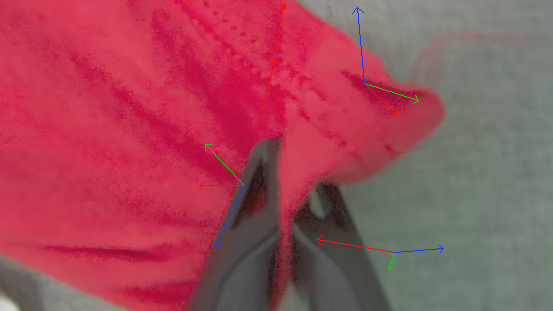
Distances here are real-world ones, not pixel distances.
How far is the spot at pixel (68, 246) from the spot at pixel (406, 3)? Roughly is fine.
Somewhere around 9 centimetres.
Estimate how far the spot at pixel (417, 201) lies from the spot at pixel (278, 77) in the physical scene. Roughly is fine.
Just about 4 centimetres.
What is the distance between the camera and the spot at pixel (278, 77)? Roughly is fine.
Maybe 11 centimetres.
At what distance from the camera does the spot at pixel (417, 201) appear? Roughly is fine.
Somewhere near 11 centimetres.
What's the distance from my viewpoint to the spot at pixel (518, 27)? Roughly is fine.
Maybe 10 centimetres.
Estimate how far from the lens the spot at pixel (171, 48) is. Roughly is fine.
Roughly 11 centimetres.
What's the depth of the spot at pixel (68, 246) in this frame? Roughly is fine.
Depth: 12 centimetres.
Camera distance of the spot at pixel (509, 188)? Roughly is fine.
Approximately 11 centimetres.
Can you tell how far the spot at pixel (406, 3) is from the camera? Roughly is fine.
11 centimetres, roughly.
